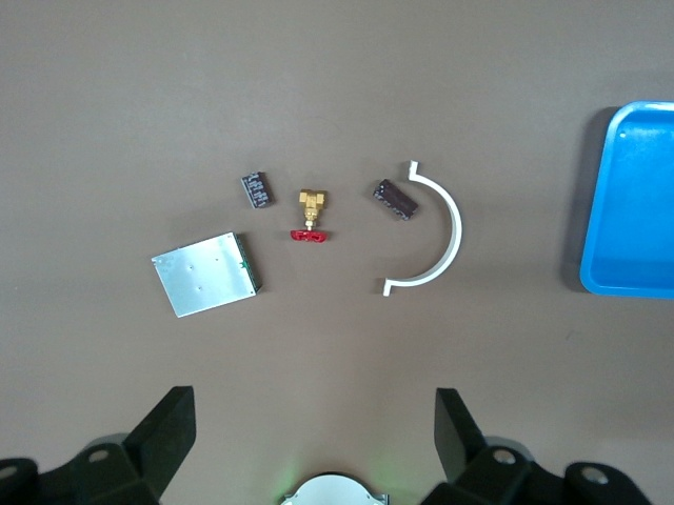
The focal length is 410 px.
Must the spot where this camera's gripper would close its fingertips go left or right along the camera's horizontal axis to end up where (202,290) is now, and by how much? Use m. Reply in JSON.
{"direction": "left", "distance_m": 0.193}

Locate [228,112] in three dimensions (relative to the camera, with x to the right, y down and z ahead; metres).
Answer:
(-0.159, -0.205, 0.575)

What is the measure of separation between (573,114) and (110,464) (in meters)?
0.640

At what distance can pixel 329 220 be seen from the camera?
606 millimetres

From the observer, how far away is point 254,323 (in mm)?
651

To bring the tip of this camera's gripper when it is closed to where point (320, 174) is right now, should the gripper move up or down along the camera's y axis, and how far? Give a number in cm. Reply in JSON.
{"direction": "up", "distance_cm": 18.2}

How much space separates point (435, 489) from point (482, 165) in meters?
0.553

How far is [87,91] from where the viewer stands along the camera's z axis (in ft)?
1.889

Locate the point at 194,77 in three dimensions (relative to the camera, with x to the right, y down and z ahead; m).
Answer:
(-0.204, -0.251, 0.566)

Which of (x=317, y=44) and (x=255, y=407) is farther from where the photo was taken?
(x=255, y=407)

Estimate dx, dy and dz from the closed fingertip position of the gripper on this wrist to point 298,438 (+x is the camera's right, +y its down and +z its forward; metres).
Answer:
(-0.061, 0.250, 0.534)

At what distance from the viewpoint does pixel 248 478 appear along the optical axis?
28.50 inches

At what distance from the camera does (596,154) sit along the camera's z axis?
0.566 metres

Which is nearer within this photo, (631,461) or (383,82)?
(383,82)

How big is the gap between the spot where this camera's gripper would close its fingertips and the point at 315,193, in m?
0.456

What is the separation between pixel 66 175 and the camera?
0.606 m

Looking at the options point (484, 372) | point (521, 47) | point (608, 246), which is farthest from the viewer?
point (484, 372)

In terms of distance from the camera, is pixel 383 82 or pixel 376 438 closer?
pixel 383 82

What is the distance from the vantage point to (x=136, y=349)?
67.2cm

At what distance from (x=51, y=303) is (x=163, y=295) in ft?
0.626

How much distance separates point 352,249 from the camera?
0.615m

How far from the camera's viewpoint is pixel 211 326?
656 mm

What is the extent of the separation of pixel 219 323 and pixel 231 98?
0.342m

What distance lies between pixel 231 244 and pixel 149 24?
0.319m

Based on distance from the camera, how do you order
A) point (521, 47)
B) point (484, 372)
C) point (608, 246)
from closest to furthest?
1. point (521, 47)
2. point (608, 246)
3. point (484, 372)

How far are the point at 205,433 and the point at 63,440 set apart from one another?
26.0cm

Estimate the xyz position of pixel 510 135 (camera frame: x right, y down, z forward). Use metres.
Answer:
(0.236, -0.170, 0.565)
